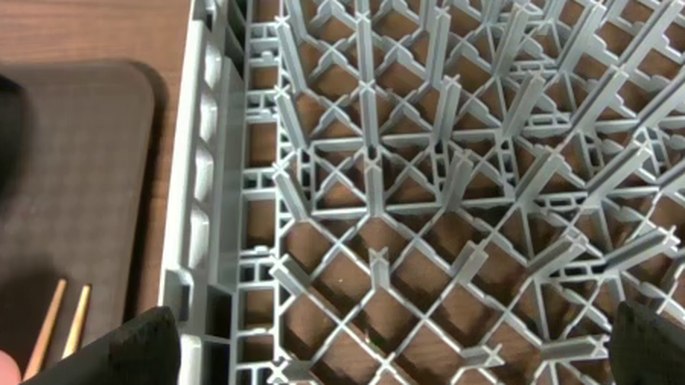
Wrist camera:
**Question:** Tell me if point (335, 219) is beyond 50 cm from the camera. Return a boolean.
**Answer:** false

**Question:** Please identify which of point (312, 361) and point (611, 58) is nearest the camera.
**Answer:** point (312, 361)

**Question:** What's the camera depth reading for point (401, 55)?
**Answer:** 39.5 cm

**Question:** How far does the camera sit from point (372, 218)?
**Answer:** 36.1 cm

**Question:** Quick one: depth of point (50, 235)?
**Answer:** 38.3 cm

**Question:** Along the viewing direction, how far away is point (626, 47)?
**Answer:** 38.9 cm

